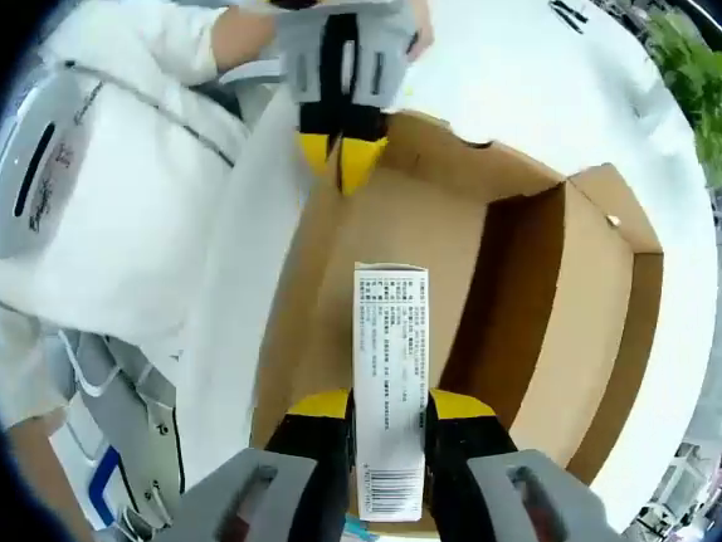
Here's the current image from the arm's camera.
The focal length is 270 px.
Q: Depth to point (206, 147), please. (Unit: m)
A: 0.228 m
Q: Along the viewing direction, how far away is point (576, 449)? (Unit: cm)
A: 15.3 cm
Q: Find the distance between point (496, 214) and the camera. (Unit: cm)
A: 22.2 cm
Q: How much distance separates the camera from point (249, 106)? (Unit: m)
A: 0.394 m
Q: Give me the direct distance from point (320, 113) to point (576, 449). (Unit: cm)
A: 37.0 cm
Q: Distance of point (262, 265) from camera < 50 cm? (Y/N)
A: Y
